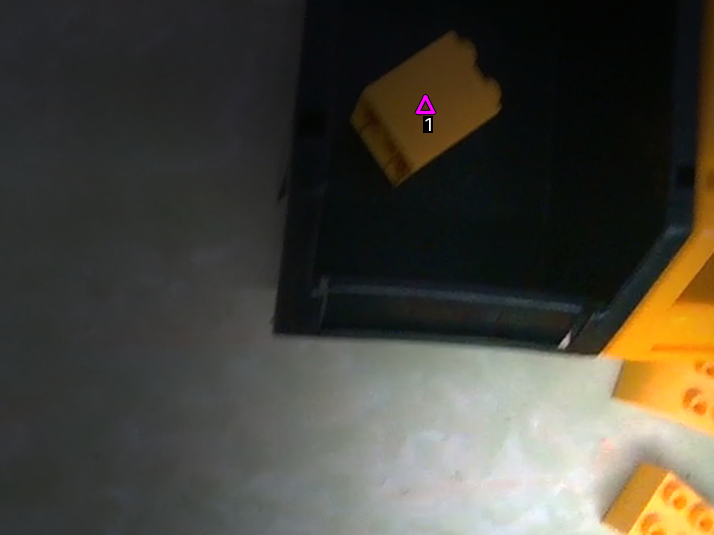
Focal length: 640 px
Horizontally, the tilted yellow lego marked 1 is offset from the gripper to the right.
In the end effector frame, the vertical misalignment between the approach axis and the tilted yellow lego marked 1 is 0.035 m up.
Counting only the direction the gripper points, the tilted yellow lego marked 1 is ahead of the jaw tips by 0.157 m.
